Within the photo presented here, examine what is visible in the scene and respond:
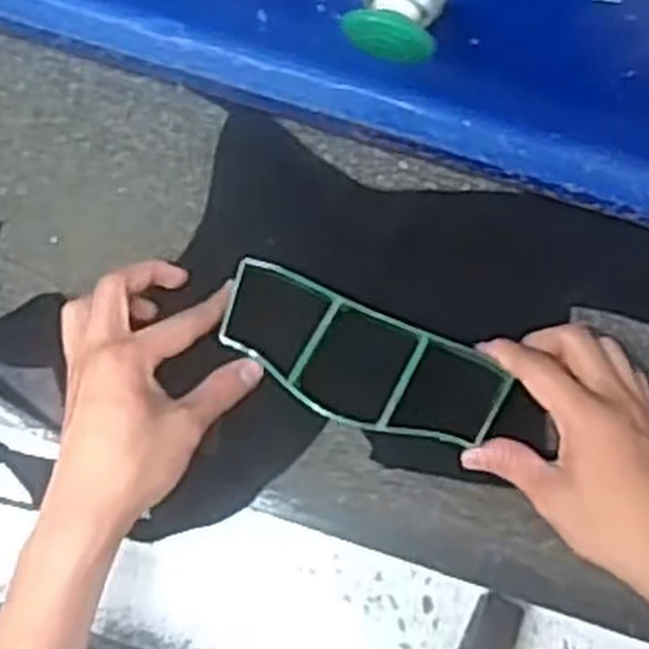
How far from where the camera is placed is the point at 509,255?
604 millimetres

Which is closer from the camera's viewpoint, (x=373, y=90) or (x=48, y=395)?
(x=373, y=90)

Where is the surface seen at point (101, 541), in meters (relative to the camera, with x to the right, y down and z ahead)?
(-0.107, 0.102, 0.493)

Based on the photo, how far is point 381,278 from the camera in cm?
58.1

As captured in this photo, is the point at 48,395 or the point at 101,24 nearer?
the point at 101,24

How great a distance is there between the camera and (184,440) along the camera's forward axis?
0.527 meters

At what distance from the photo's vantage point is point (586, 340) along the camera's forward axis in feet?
1.740

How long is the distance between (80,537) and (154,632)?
5.03 inches

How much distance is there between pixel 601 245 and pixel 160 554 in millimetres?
332

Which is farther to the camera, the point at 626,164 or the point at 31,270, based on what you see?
the point at 31,270

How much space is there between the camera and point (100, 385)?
0.514 meters

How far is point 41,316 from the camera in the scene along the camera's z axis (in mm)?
575

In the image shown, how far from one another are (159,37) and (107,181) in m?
0.126

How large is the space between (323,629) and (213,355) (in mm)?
174

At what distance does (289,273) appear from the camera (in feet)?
1.822

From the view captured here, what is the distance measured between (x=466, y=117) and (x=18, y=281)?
0.288m

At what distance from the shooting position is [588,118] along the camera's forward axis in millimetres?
471

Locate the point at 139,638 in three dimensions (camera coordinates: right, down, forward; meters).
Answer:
(-0.104, 0.174, 0.587)

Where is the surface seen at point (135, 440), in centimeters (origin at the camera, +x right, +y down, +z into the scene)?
(-9.6, 5.6, 51.1)

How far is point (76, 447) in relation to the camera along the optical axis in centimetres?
51.2

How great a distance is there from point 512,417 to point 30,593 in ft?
0.844
